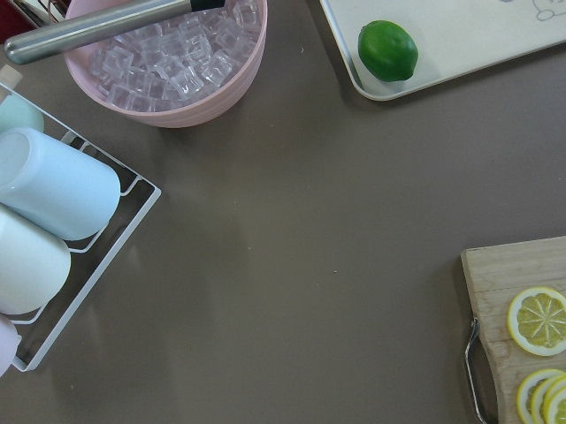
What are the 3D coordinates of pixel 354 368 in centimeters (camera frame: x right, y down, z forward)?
(6.6, 14.4, 38.5)

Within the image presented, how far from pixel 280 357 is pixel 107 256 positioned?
0.204 m

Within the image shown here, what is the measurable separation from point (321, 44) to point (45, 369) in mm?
454

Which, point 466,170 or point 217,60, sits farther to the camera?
point 466,170

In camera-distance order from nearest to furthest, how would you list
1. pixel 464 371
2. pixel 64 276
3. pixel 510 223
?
pixel 64 276
pixel 464 371
pixel 510 223

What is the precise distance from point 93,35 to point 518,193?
0.430 metres

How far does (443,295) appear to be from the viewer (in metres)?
0.390

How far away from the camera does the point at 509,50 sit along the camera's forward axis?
1.430 ft

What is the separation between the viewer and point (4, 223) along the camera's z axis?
295 mm

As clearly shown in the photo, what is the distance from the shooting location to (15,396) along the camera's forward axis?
413 millimetres

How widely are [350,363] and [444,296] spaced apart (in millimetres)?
109

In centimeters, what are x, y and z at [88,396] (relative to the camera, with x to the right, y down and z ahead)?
(-19.2, 18.0, 40.6)

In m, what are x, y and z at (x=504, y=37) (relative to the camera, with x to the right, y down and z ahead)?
(0.237, -0.190, 0.440)

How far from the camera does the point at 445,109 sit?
17.00 inches

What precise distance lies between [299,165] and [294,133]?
0.037 metres

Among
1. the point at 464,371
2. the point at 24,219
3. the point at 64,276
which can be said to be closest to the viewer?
the point at 24,219

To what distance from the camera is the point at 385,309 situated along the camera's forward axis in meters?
0.393

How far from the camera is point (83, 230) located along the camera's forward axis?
0.341 meters

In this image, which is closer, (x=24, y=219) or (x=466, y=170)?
(x=24, y=219)

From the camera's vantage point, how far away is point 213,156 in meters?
0.448

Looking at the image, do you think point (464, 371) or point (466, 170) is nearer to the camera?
point (464, 371)

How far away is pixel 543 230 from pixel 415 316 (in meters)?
0.149

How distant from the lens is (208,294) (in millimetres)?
415
